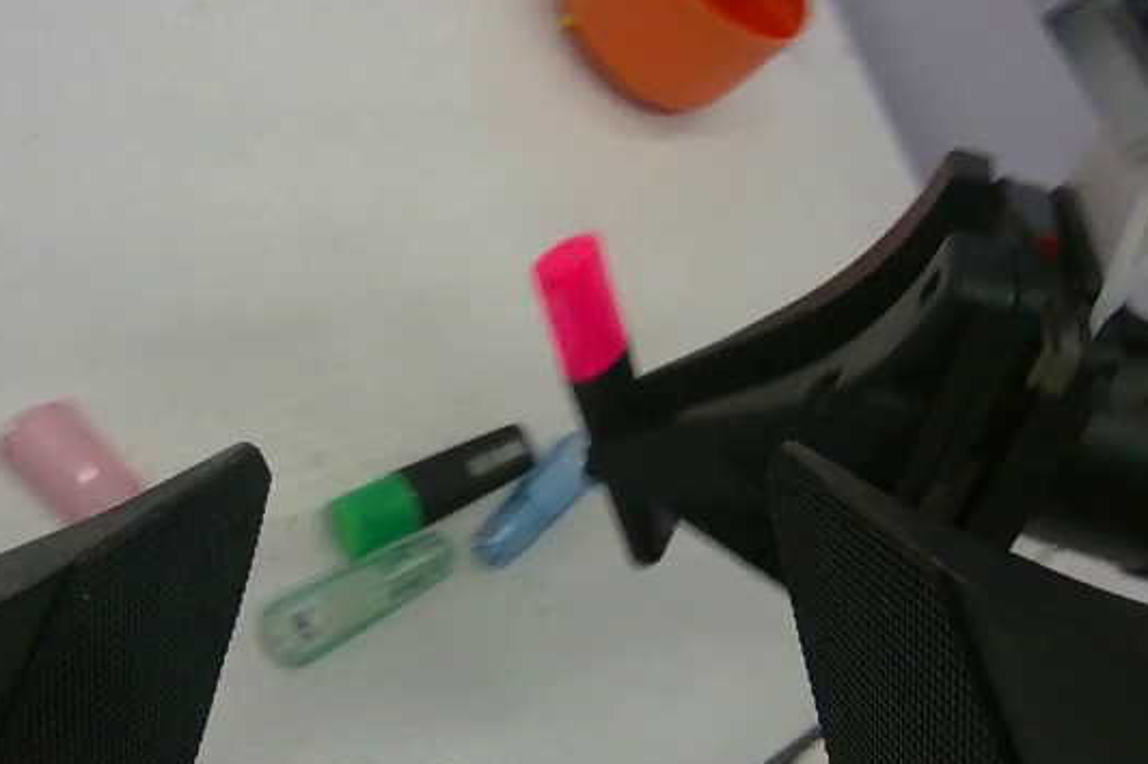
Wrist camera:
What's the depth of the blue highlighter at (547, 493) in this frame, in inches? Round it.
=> 16in.
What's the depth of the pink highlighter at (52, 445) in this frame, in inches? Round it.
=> 12in.
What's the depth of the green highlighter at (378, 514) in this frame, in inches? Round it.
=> 14in.
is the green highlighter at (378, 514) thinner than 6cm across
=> Yes.
